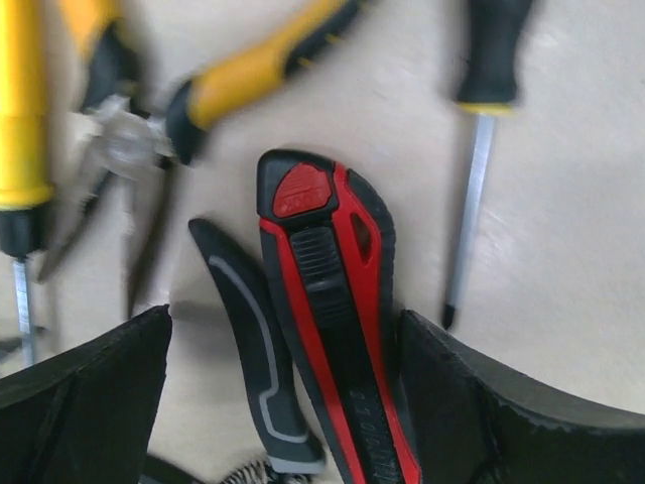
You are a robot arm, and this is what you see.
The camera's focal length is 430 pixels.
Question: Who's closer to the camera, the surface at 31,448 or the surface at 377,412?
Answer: surface at 31,448

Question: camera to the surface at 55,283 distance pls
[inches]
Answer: 5.8

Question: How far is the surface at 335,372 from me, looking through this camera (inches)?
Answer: 5.4

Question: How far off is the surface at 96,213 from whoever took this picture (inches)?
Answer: 5.5

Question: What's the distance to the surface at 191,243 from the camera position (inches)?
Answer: 5.7

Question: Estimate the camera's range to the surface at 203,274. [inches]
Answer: 5.7

